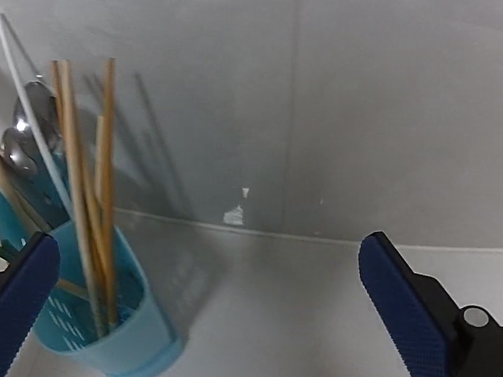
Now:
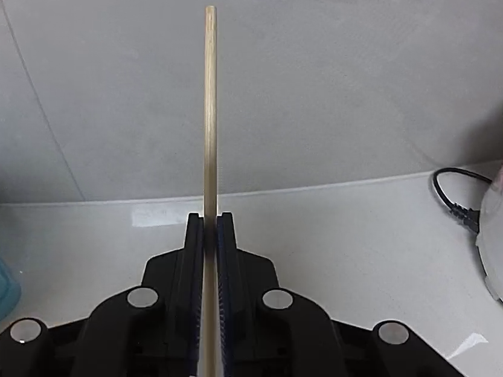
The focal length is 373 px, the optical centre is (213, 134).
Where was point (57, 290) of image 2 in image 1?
[239, 354]
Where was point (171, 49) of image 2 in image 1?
[498, 84]
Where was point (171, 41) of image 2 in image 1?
[502, 75]
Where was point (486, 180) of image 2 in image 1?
out of view
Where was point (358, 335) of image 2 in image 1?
on the gripper
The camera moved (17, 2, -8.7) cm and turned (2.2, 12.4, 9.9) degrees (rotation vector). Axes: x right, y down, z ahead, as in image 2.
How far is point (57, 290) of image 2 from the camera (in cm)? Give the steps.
Match in image 1: (239, 354)
Lens distortion: too large to triangulate
Estimated depth ≈ 36.7 cm
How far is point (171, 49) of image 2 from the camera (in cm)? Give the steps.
Match in image 1: (498, 84)
Lens distortion: too large to triangulate
Estimated depth ≈ 31.3 cm
